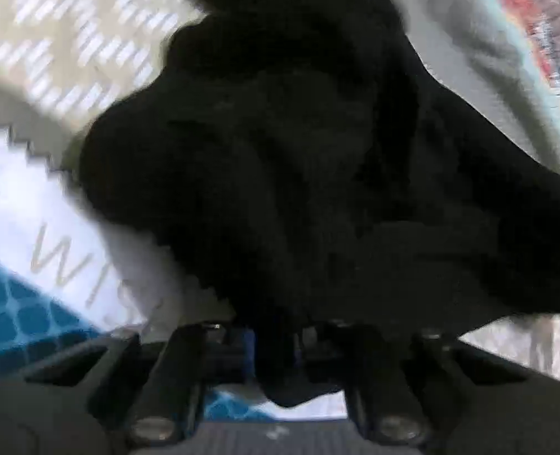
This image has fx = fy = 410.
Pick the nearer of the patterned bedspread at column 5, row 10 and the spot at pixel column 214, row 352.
the spot at pixel column 214, row 352
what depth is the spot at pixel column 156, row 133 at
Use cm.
13.4 cm
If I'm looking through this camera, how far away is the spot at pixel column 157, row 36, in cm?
18.9 cm
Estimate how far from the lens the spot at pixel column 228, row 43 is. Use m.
0.176 m
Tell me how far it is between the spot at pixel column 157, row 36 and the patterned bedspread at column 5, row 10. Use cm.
8.0 cm
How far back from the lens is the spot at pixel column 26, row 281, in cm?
11.8 cm
